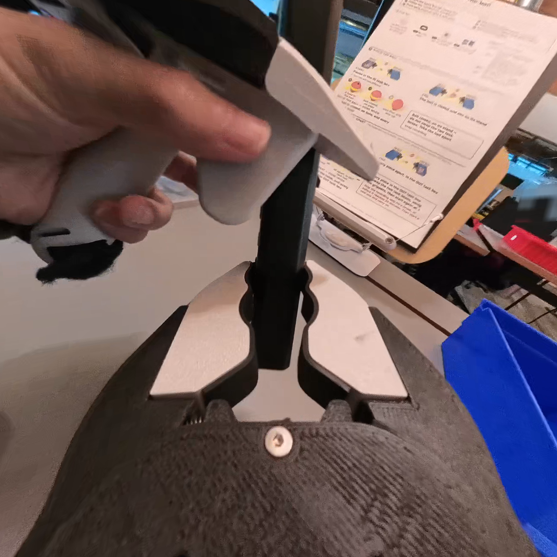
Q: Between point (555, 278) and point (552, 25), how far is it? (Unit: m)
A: 1.372 metres
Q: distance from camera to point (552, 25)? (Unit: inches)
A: Roughly 14.9 inches from the viewpoint.
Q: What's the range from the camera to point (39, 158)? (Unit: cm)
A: Maybe 8.5 centimetres.
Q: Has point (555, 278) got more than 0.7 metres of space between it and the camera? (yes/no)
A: Yes.
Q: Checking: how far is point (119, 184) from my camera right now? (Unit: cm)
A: It's 10.0 centimetres away.
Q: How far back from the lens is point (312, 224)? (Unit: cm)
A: Approximately 58.7 centimetres.
